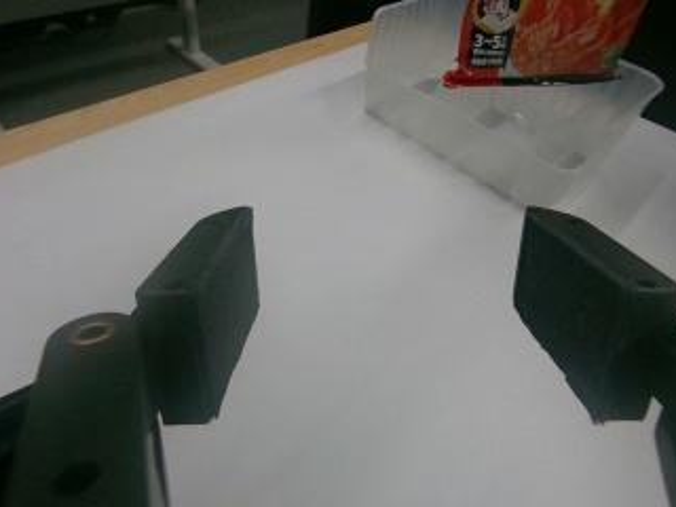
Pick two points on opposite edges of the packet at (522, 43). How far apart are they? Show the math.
True span: about 13.2 cm
Edges: (459, 43), (626, 43)
Apparent span = 626 - 459 = 167 px
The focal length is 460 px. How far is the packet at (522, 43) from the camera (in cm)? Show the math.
Depth = focal length * true span / apparent span = 460 * 13.2 / 167 = 36.4 cm
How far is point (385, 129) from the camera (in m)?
0.454
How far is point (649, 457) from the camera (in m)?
0.259
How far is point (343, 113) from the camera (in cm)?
46.4
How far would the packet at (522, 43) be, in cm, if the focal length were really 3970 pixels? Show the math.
Depth = focal length * true span / apparent span = 3970 * 13.2 / 167 = 313.8 cm
